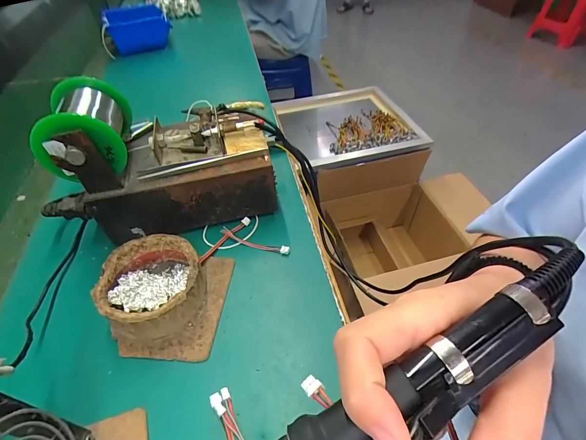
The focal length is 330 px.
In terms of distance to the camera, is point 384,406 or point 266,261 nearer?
point 384,406

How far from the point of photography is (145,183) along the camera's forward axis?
31.3 cm

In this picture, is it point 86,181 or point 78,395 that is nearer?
point 78,395

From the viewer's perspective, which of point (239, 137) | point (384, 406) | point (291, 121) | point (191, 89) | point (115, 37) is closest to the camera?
point (384, 406)

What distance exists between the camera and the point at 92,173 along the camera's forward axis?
0.950ft

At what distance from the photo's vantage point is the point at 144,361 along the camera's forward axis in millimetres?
265

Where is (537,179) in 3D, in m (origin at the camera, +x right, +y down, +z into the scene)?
(0.198, -0.033, 0.265)

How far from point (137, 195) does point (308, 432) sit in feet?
0.871

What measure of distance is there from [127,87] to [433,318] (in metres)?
1.185

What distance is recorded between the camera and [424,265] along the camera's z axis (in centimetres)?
92.4

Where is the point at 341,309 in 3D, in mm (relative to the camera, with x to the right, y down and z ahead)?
(43, 80, 294)

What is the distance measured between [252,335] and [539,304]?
210 millimetres

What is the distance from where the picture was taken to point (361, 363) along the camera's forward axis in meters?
0.112

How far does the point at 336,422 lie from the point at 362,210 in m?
1.130

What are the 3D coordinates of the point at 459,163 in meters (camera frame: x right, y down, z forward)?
(0.606, -0.206, 1.193)

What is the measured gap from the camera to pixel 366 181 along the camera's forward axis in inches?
43.44

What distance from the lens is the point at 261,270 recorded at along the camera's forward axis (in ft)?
1.059

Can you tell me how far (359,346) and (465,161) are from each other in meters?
1.276

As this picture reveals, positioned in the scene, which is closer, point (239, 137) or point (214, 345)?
point (214, 345)

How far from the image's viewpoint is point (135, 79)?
1.019 m

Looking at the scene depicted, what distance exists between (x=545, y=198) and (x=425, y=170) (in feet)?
2.996

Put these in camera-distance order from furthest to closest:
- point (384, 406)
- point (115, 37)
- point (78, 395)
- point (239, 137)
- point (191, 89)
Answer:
1. point (191, 89)
2. point (115, 37)
3. point (239, 137)
4. point (78, 395)
5. point (384, 406)

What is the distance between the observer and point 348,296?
0.981 m
